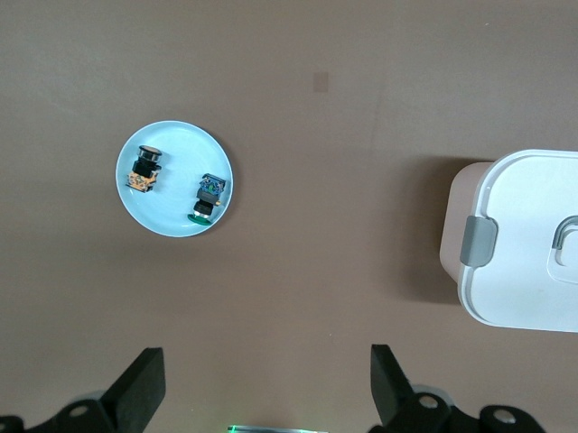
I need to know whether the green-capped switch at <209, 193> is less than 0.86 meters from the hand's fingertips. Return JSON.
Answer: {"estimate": true}
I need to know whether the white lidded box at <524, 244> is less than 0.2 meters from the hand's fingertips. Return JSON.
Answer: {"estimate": false}
